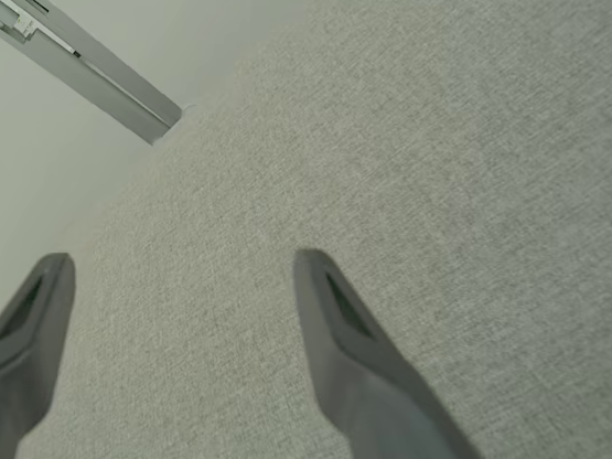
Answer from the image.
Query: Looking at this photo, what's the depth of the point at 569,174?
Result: About 193 mm
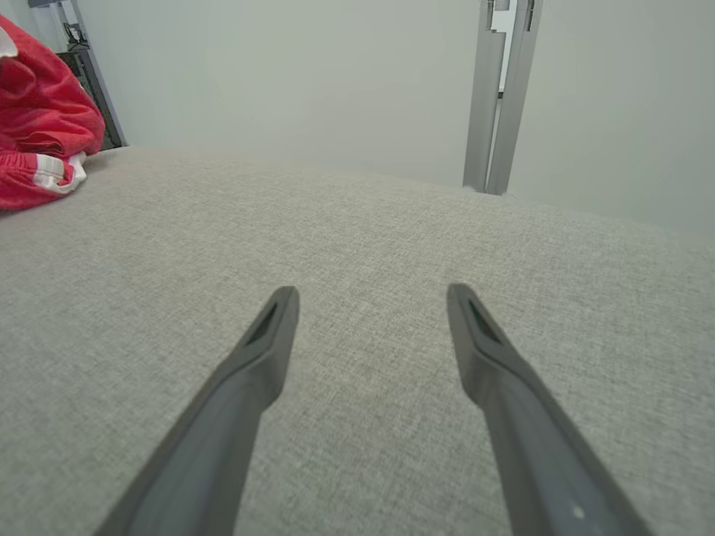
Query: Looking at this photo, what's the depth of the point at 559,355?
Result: About 137 mm
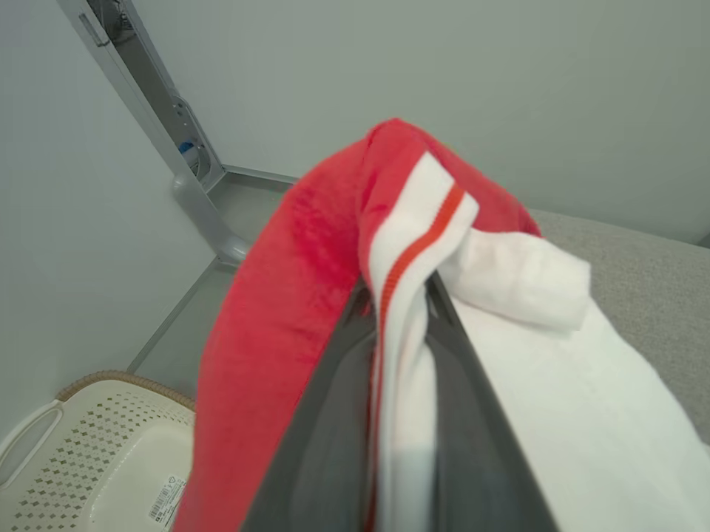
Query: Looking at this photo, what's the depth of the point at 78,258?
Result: About 455 mm
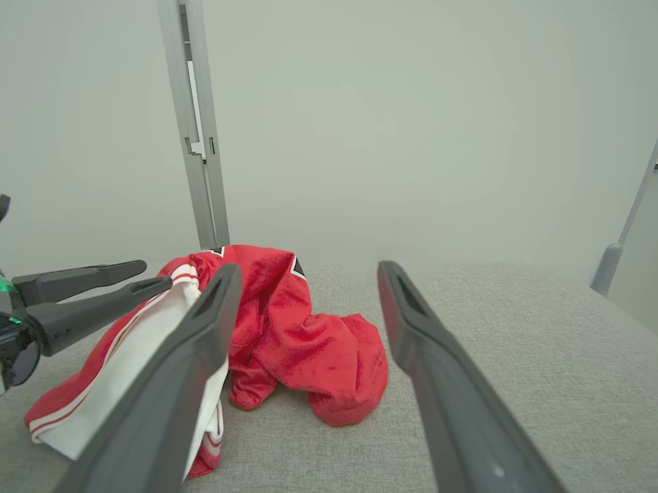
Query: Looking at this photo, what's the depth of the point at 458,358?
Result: About 74 mm
